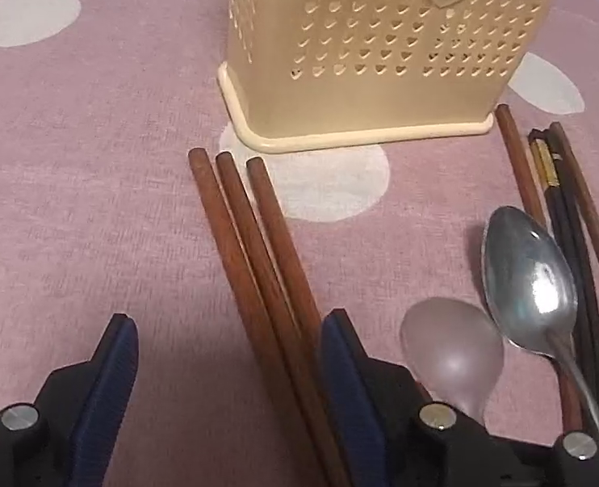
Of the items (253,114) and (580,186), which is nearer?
(253,114)

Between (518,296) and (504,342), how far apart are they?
0.02 m

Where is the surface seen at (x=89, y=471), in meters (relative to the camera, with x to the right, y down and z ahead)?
(-0.033, 0.039, 0.071)

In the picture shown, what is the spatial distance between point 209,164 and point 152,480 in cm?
11.5

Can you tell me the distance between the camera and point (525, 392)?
0.16m

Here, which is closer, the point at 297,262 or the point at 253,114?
the point at 297,262

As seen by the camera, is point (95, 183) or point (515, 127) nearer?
point (95, 183)

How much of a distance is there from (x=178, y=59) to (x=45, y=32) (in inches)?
3.16

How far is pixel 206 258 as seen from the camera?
0.545 feet

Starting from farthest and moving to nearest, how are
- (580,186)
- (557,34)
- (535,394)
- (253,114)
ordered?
(557,34) → (580,186) → (253,114) → (535,394)

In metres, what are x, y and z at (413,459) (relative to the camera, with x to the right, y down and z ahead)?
(0.020, 0.036, 0.076)

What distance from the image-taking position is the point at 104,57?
0.22 meters

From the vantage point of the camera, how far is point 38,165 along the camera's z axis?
174 mm

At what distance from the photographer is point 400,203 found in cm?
19.6

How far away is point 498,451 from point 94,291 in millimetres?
127

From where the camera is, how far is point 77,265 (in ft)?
0.50

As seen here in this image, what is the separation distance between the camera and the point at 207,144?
7.71 inches

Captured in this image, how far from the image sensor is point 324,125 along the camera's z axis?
199 mm

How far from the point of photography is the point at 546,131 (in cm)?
23.9

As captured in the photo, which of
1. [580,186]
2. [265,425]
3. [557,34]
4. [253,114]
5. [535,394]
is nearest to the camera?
[265,425]

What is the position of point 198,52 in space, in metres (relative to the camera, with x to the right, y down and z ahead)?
(-0.049, -0.095, 0.231)

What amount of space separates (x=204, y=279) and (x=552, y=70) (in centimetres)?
27.7
